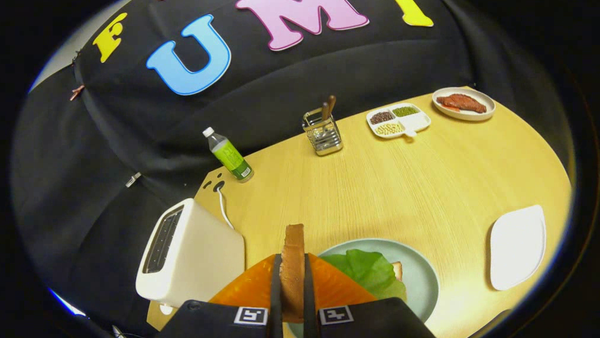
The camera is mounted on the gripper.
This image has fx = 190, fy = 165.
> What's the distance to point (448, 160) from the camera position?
0.300 meters
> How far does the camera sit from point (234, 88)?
0.583 meters
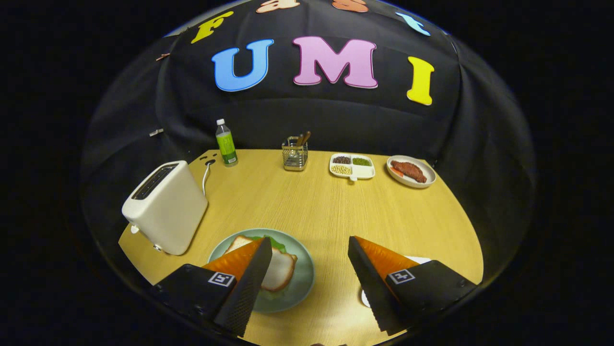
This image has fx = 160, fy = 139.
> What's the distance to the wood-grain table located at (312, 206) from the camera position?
0.387 meters
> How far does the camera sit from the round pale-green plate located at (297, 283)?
0.204 meters
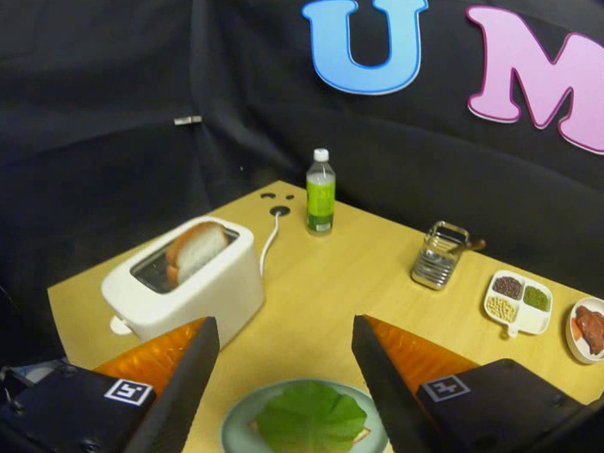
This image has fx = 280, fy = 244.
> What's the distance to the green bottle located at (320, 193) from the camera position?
0.593 meters
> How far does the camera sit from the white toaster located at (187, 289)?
0.262 meters
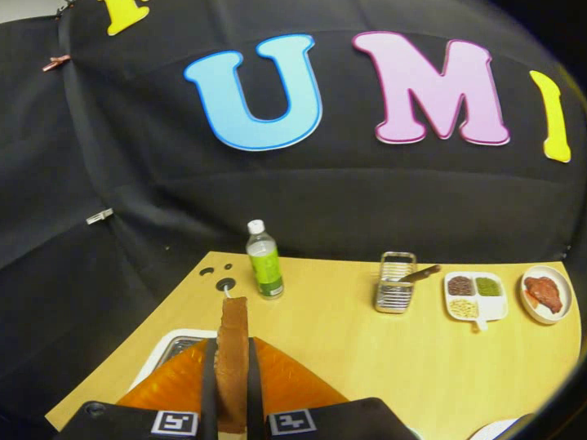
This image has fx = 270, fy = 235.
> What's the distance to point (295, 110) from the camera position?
0.563 meters
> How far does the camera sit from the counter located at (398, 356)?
0.391 meters
